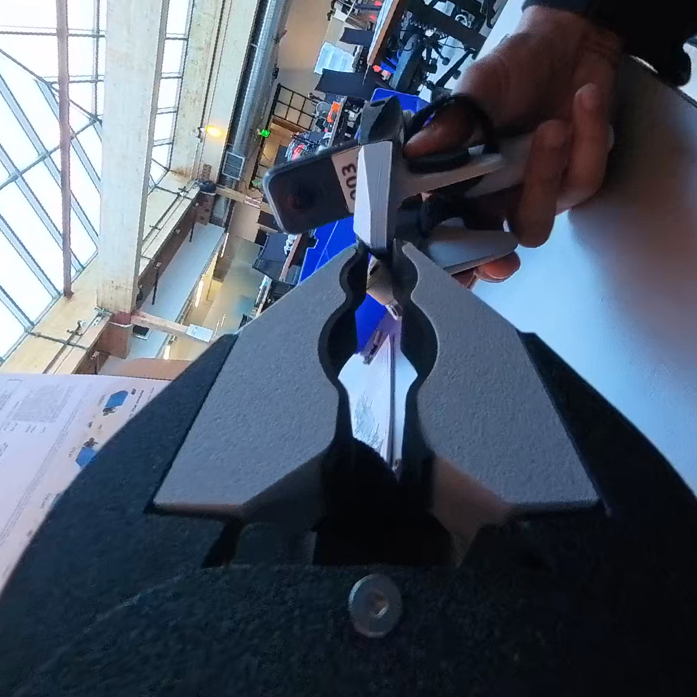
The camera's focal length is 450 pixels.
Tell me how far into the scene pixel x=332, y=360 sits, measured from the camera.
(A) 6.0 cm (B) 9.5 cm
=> B
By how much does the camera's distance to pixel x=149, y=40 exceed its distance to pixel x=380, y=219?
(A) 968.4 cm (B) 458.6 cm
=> B
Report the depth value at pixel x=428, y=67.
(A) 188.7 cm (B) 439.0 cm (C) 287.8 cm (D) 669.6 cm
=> C
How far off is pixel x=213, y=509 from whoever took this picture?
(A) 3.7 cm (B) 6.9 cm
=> B
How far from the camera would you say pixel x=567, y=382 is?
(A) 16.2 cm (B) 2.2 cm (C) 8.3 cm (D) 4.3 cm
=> C
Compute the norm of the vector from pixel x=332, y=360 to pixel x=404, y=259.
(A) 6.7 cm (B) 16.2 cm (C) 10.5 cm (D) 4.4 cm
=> D
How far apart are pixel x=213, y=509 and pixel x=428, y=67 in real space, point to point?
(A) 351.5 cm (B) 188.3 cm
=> A
